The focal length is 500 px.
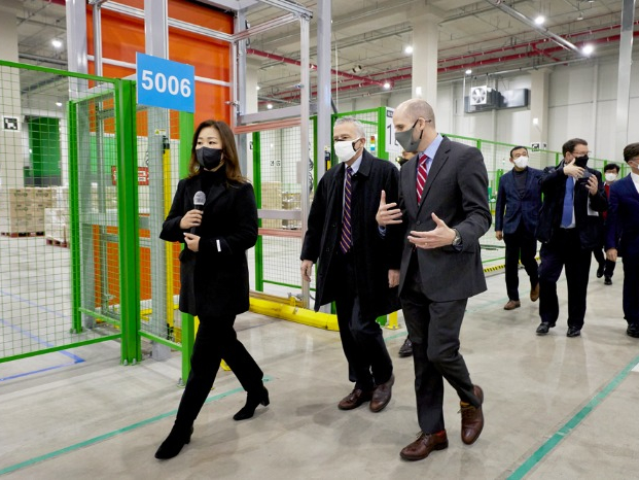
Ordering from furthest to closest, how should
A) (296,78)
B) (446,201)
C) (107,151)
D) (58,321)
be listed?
(296,78), (58,321), (107,151), (446,201)

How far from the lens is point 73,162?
4.59 metres

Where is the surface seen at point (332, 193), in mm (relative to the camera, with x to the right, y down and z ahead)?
(84, -291, 3112)

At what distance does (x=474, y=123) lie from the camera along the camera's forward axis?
22.4 meters

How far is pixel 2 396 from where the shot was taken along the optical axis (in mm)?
3544

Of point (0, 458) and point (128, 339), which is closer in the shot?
point (0, 458)

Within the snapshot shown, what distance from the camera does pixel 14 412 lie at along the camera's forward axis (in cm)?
325

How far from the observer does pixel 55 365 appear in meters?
4.20

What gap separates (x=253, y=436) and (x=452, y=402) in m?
1.34

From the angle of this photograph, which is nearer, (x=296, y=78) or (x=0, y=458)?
(x=0, y=458)

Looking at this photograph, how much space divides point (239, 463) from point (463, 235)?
5.25 feet

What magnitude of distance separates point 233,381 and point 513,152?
4.12 m

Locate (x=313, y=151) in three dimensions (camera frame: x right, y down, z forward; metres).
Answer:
(-0.07, -0.96, 5.49)

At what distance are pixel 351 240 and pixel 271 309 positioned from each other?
9.58ft

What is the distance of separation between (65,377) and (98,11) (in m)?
3.46

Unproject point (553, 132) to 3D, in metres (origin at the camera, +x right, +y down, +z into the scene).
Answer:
(9.48, -4.36, 20.11)

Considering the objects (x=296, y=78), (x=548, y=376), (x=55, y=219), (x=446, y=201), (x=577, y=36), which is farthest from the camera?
(x=296, y=78)

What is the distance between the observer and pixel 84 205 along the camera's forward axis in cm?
464

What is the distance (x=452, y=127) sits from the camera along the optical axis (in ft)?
75.7

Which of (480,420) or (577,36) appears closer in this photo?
(480,420)

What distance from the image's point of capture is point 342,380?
373 cm

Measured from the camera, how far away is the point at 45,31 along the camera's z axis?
16974 mm

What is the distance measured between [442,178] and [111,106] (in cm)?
358
